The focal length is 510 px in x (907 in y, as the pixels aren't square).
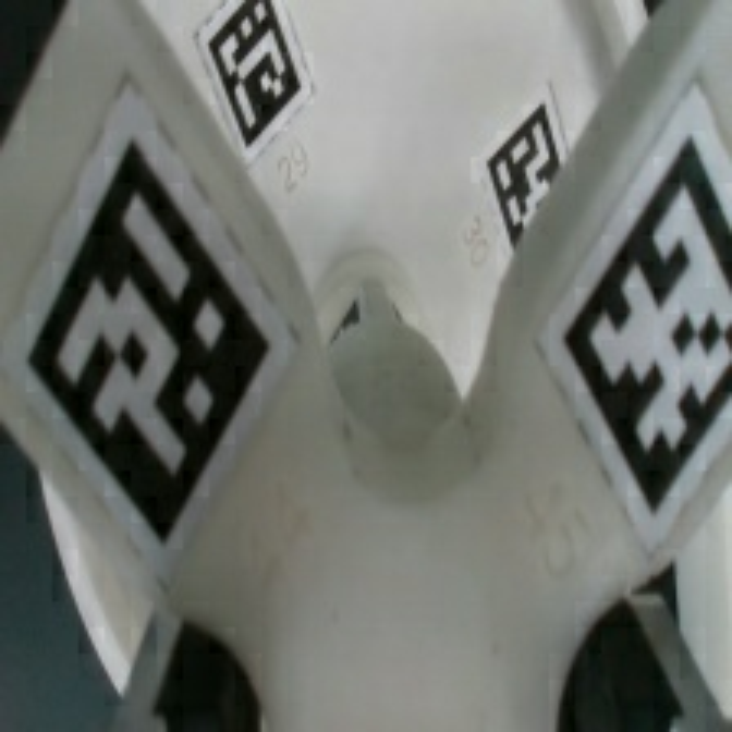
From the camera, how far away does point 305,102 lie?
0.15 m

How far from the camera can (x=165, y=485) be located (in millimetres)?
62

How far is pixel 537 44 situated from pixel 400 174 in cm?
4.6

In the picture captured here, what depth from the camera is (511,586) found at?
68mm

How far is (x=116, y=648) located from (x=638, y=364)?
15.7 cm

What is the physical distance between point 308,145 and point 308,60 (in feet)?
0.04

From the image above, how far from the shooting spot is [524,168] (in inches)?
6.33

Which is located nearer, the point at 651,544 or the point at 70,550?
the point at 651,544

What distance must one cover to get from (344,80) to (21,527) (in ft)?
0.46

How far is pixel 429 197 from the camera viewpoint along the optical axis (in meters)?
0.16

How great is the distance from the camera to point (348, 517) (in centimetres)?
6.5

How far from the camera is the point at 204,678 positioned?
66mm

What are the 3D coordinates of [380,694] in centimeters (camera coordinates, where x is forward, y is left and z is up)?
(6.9, -0.1, -2.5)

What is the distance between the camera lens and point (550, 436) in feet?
0.21

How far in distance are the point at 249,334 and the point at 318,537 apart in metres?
0.02

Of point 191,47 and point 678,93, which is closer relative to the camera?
point 678,93

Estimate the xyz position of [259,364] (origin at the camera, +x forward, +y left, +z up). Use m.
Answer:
(0.060, 0.013, 0.000)

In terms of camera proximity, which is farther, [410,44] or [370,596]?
[410,44]

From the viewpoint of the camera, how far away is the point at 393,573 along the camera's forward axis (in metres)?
0.07

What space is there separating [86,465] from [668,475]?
0.232ft

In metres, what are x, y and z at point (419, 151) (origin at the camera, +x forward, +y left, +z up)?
(0.159, -0.015, 0.036)
